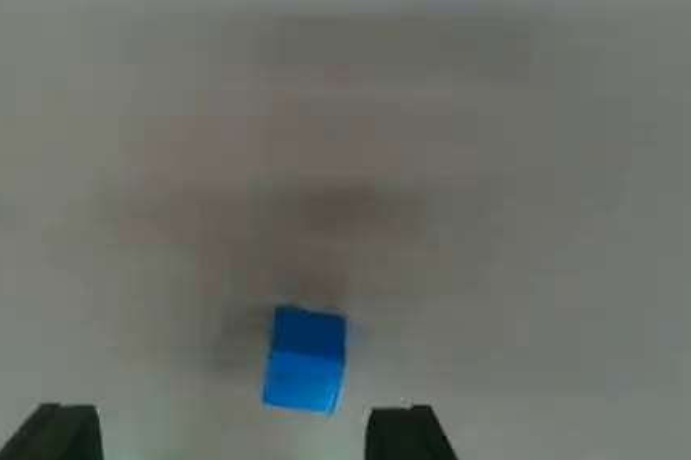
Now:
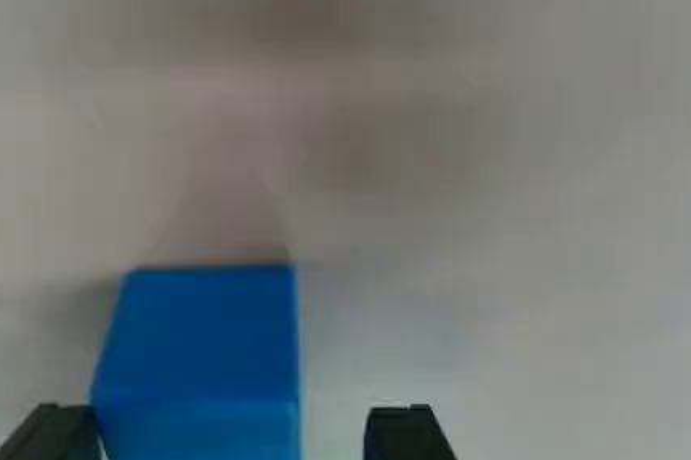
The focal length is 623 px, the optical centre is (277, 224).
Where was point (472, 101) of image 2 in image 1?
[431, 270]
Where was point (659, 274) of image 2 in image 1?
[501, 352]
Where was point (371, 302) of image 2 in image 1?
[377, 338]
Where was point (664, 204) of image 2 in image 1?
[503, 323]
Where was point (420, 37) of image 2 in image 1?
[416, 245]
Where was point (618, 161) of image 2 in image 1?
[485, 302]
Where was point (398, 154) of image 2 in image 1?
[400, 283]
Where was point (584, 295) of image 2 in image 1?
[468, 355]
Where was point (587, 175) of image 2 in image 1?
[473, 305]
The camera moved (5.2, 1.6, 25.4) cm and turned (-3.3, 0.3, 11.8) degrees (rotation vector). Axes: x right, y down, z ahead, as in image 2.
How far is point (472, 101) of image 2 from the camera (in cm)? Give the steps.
Same point in image 1: (431, 270)
Lens distortion: small
Corrected for the turn = (431, 270) rotated by (3.3, -0.3, -11.8) degrees = (430, 202)
Shift in y = 202 − 101 = 101 px
Pixels from centre = 202 − 224 = -22 px
Depth = (focal length × move down − pixels from centre × move ahead) ÷ shift = (623 × 1.6 − (-22) × 25.4) ÷ 101 = (996.8 − (-558.8)) ÷ 101 = 1555.6 ÷ 101 = 15.4 cm
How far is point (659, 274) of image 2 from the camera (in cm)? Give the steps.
Same point in image 1: (501, 352)
Lens distortion: small
Corrected for the turn = (501, 352) rotated by (3.3, -0.3, -11.8) degrees = (513, 268)
Shift in x = 513 − 659 = -146 px
Pixels from centre = 513 − 277 = 236 px
Depth = (focal length × move right − pixels from centre × move ahead) ÷ shift = (623 × 5.2 − 236 × 25.4) ÷ (-146) = (3239.6 − 5994.4) ÷ (-146) = -2754.8 ÷ (-146) = 18.9 cm
